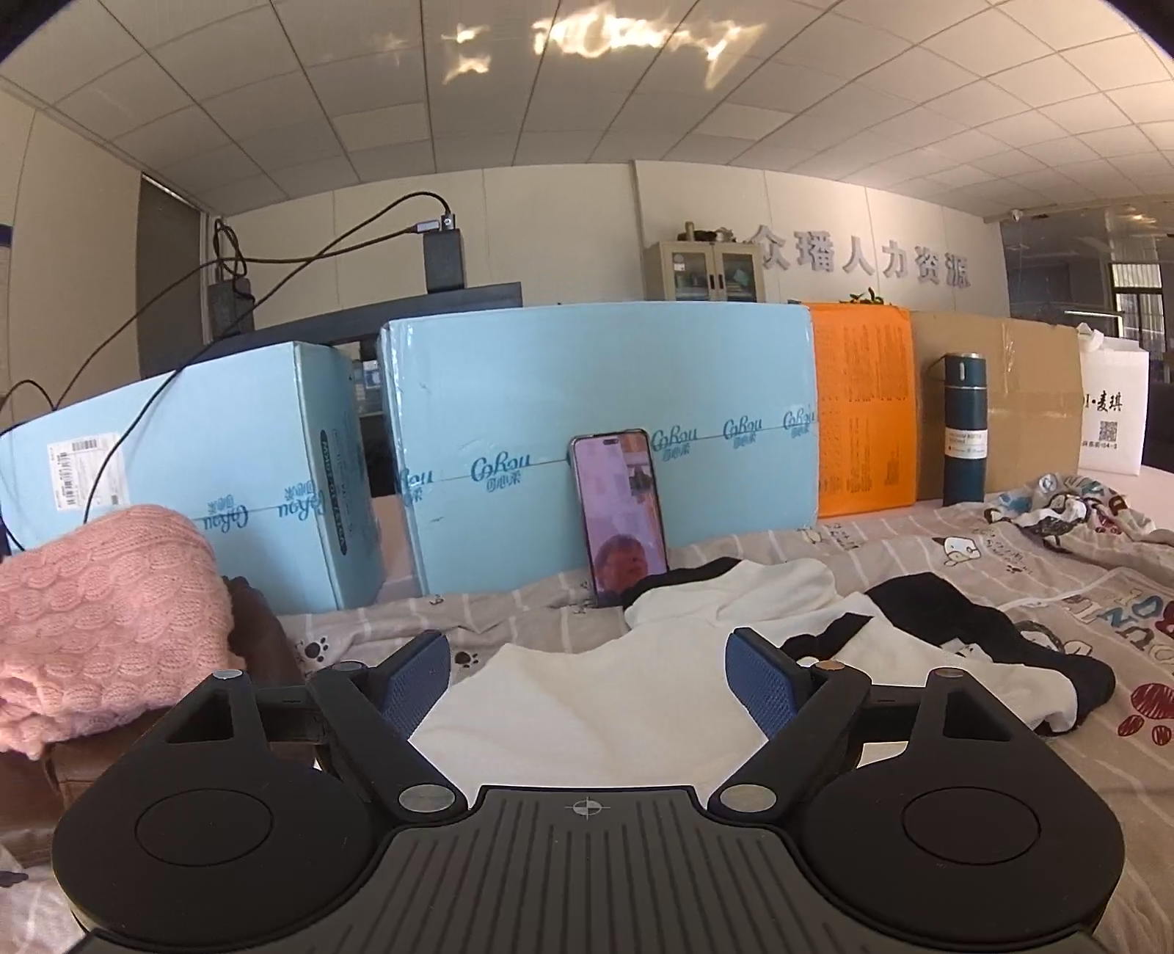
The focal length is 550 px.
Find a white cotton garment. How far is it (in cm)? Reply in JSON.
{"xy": [646, 707], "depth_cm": 32.4}
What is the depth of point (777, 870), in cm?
4.5
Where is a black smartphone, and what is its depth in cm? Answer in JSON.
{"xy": [613, 465], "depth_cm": 49.9}
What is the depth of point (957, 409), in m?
0.63
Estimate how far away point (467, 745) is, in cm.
29.8
